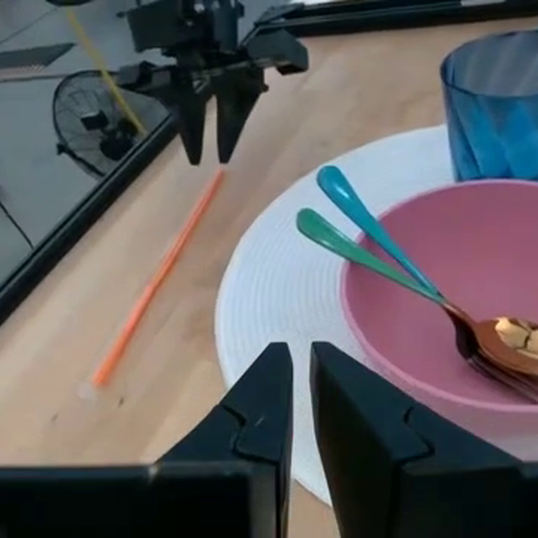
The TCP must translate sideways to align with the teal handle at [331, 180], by 3.5 cm right.
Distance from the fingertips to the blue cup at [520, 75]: 30.4 cm.
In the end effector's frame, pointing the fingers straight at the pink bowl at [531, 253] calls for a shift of 15.0 cm right and 2.7 cm down.
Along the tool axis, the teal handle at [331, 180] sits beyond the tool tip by 18.3 cm.
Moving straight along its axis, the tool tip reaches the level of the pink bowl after 16.7 cm.
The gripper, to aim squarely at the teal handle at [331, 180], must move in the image up.
